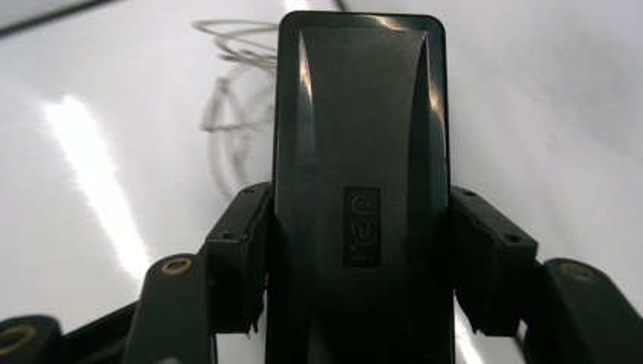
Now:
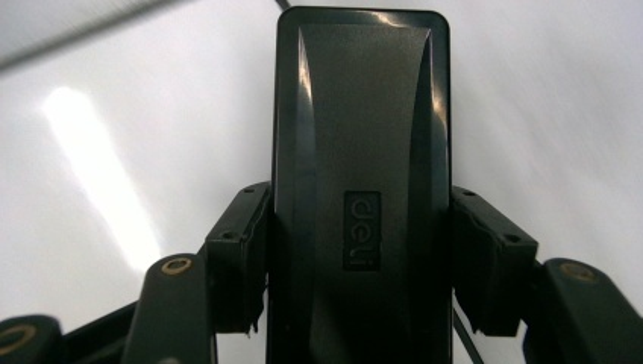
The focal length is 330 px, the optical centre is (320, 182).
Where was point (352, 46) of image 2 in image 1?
moved
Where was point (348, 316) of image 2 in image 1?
moved
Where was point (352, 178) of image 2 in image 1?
moved
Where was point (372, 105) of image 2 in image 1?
moved
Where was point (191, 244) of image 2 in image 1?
[232, 186]
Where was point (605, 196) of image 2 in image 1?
[621, 163]
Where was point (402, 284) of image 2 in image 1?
moved
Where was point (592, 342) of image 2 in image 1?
on the gripper
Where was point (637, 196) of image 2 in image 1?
out of view
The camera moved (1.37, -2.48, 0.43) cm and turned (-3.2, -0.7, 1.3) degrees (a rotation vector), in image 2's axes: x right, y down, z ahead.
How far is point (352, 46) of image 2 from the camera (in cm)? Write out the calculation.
In image 1: it moved, so can't triangulate
Estimated depth ≈ 7.9 cm
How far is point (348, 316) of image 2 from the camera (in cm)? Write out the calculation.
In image 1: it moved, so can't triangulate
Estimated depth ≈ 7.4 cm
